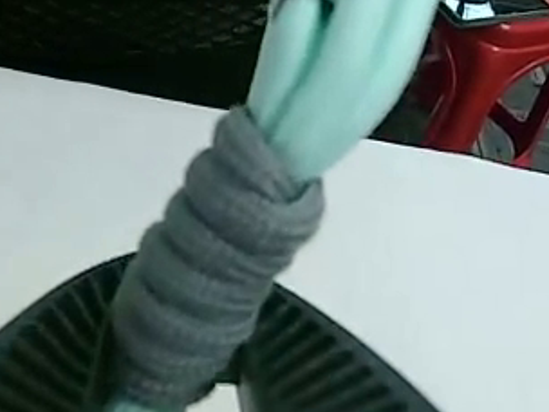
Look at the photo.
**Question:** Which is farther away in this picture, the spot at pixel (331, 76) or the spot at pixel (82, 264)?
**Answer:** The spot at pixel (82, 264)

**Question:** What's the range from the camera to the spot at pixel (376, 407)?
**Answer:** ~0.10 m

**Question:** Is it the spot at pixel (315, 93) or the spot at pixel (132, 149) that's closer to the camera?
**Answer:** The spot at pixel (315, 93)

